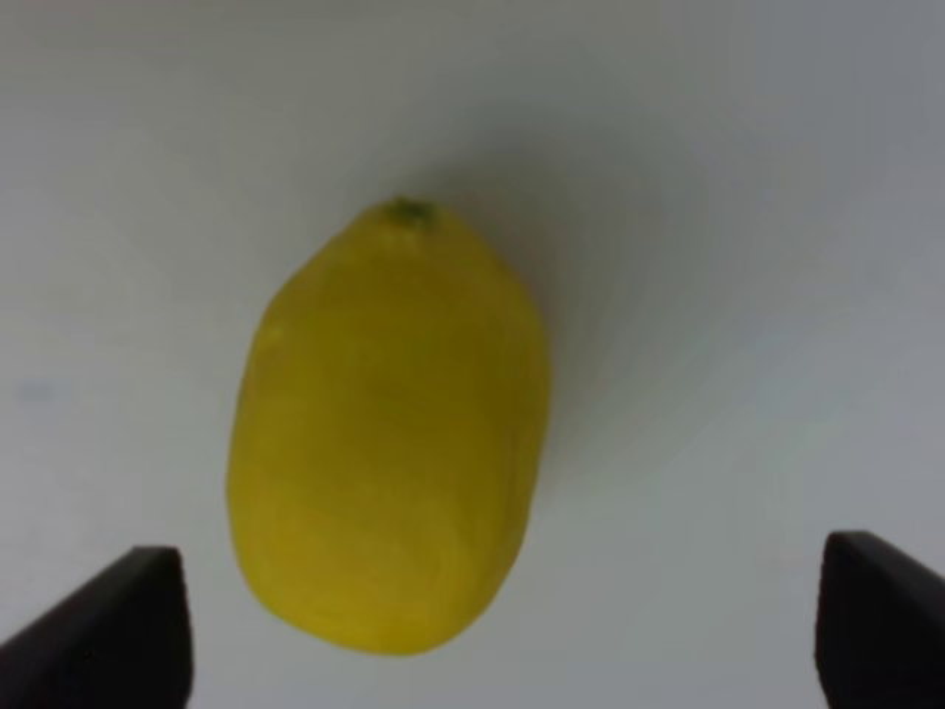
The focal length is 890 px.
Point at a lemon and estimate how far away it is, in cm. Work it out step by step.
Pixel: (387, 436)
Endpoints: (341, 644), (440, 208)
Apparent span = √((440 − 341)² + (644 − 208)²) = 447 px
Physical span ≈ 7.9 cm
Depth = focal length × physical span ÷ apparent span = 890 × 7.9 ÷ 447 = 15.7 cm
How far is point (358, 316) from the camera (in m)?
0.15
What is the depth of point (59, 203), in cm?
20.0
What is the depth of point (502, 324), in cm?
15.6
